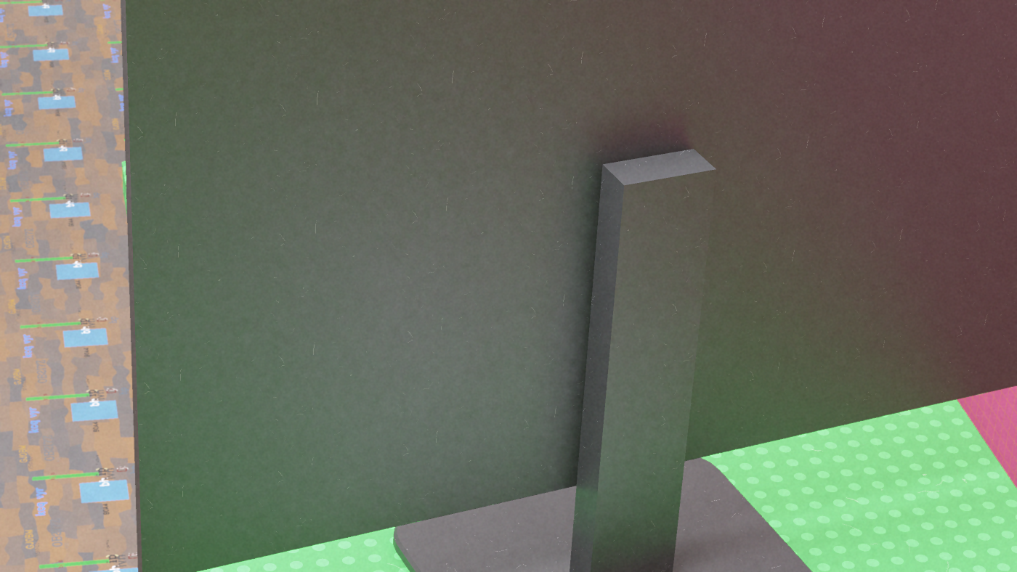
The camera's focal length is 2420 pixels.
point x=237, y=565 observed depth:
1.43 meters.
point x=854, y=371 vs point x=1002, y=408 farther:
Point x=1002, y=408.
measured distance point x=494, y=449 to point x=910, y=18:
0.33 meters.
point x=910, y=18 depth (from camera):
1.33 meters.
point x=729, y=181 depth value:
1.33 meters.
